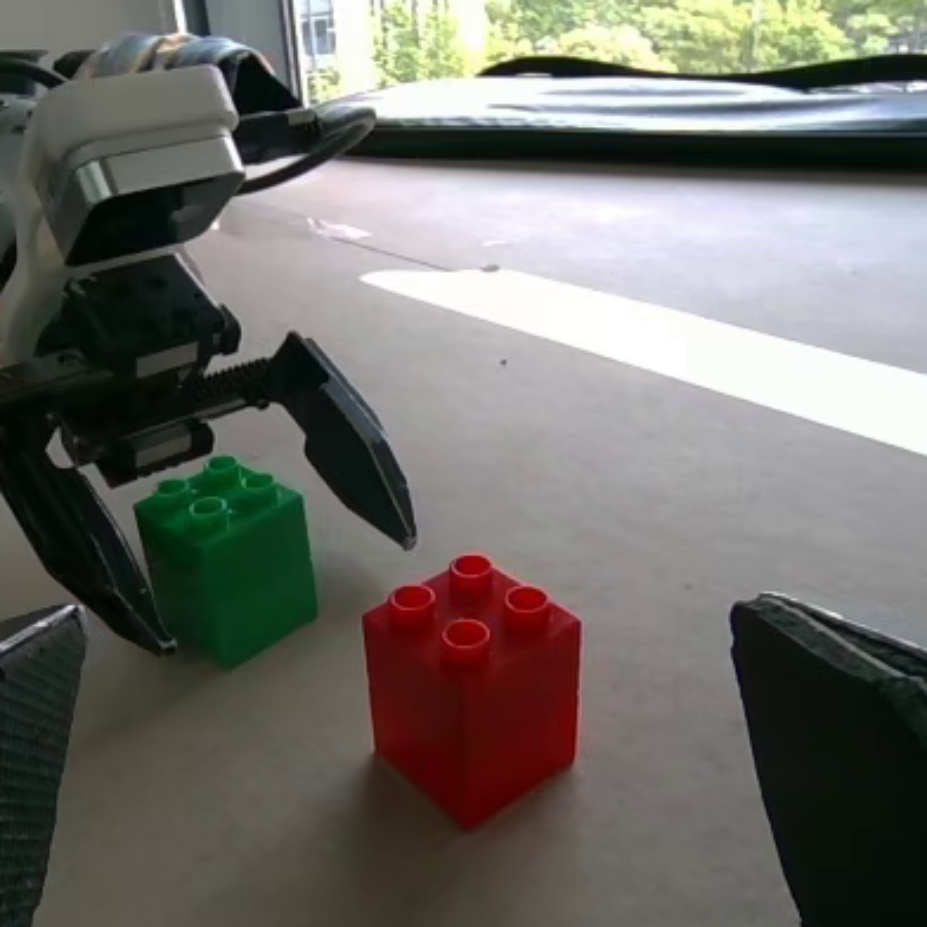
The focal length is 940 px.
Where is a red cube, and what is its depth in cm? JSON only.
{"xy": [474, 656], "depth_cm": 16.6}
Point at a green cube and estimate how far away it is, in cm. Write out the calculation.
Location: (221, 528)
Edge pixels: (209, 461), (253, 654)
Apparent size = √((253 − 209)² + (654 − 461)²) = 198 px
Actual size ≈ 5.0 cm
Depth = focal length × actual size ÷ apparent size = 940 × 5.0 ÷ 198 = 23.7 cm
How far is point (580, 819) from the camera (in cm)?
18.1
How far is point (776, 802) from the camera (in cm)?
9.0
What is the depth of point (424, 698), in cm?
17.7
